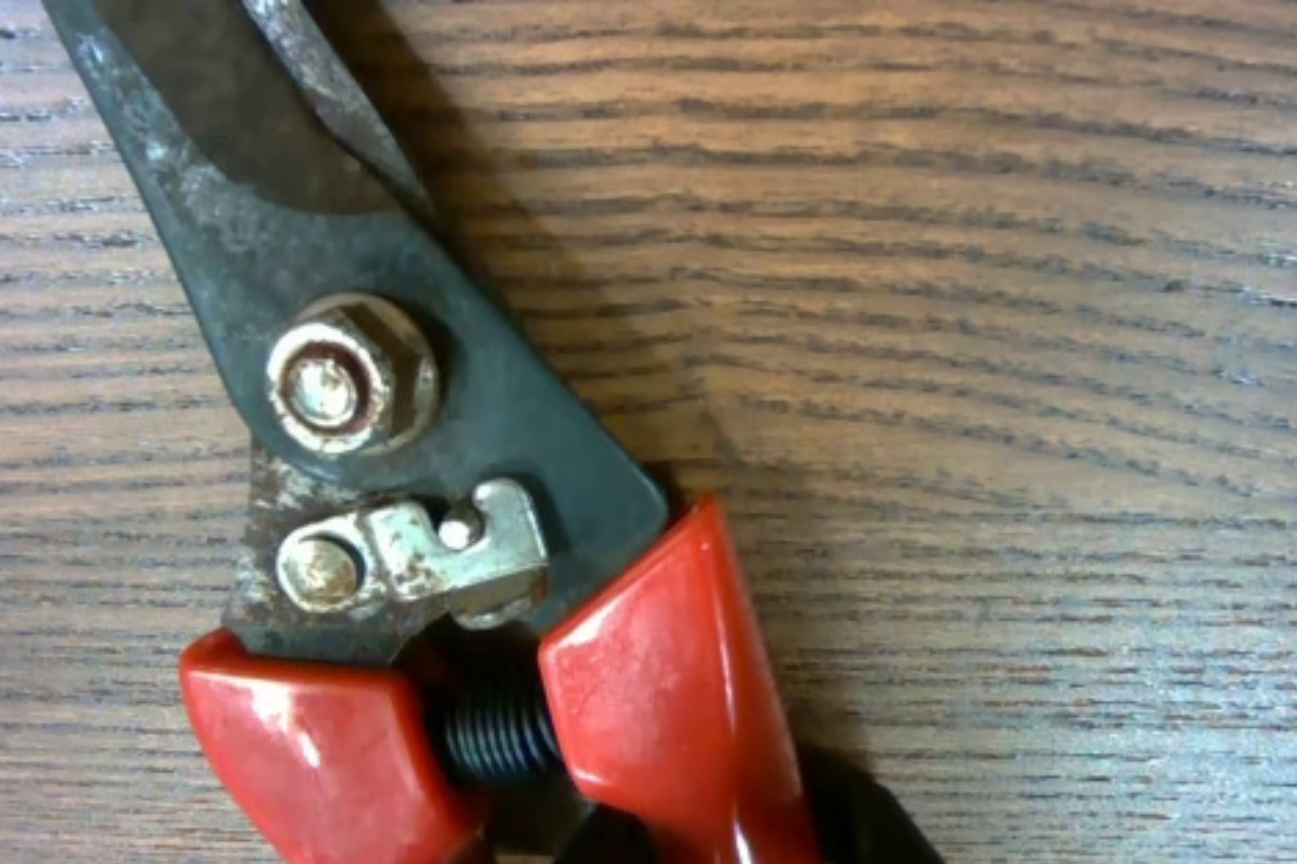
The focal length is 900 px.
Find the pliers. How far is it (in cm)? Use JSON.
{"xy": [489, 636], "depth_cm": 8.4}
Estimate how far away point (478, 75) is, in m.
0.072
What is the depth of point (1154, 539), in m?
0.086
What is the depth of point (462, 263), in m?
0.073
